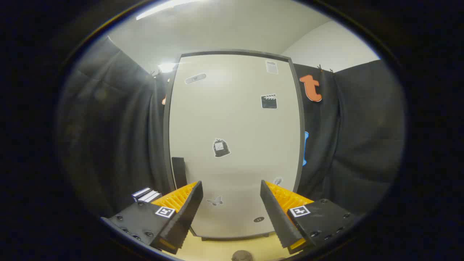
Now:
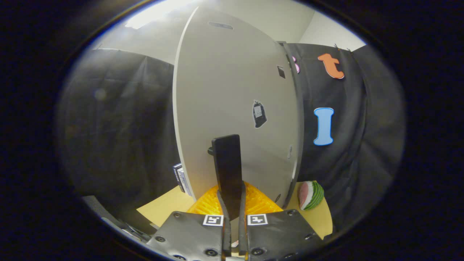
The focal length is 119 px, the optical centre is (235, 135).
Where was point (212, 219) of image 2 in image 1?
on the gripper
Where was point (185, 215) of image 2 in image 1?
on the gripper
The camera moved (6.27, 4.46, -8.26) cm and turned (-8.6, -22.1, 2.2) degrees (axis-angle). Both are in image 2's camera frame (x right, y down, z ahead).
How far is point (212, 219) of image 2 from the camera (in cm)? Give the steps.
Match in image 1: it moves with the camera, so can't triangulate
Depth by eye ≈ 6.2 cm
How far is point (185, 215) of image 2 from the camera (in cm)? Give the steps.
Match in image 1: it moves with the camera, so can't triangulate
Depth by eye ≈ 6.2 cm
